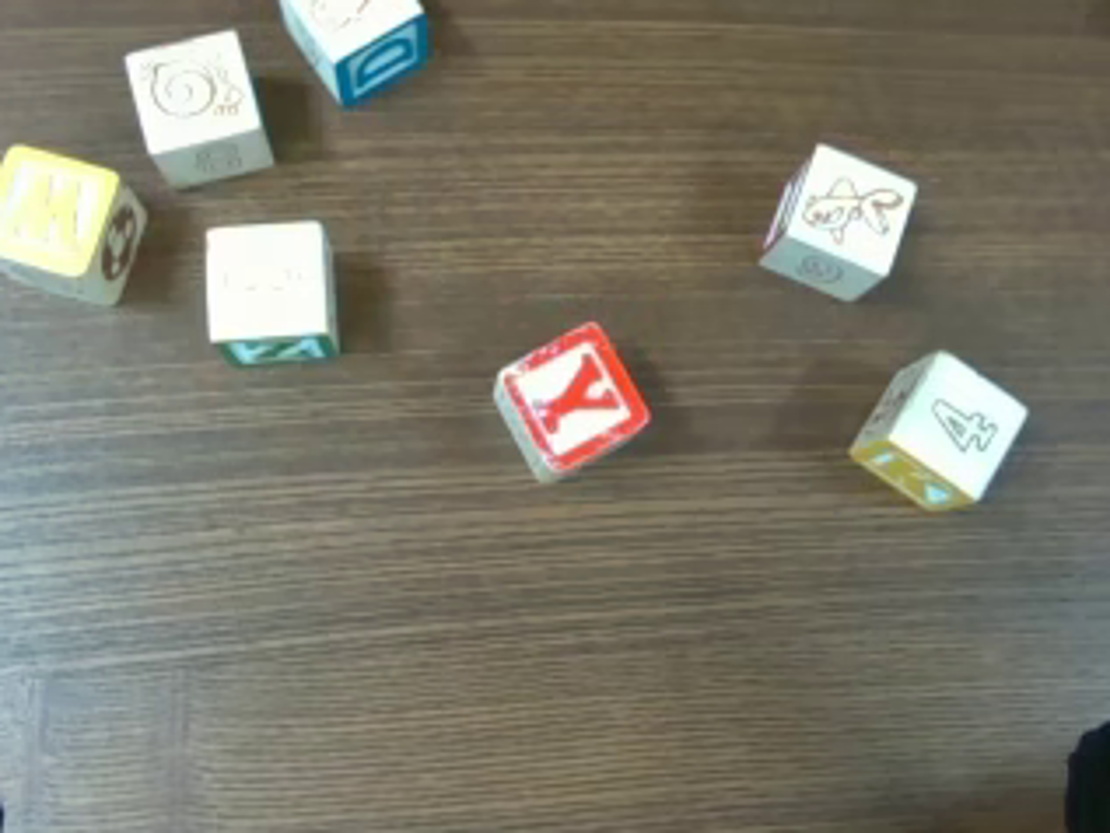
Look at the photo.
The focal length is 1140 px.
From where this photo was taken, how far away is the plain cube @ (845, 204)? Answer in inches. About 12.2 inches
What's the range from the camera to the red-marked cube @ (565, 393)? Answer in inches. About 11.5 inches
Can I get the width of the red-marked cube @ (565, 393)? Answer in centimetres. About 3.3 centimetres
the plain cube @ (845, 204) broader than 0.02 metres Yes
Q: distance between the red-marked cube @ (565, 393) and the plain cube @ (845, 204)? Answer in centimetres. About 9.4 centimetres
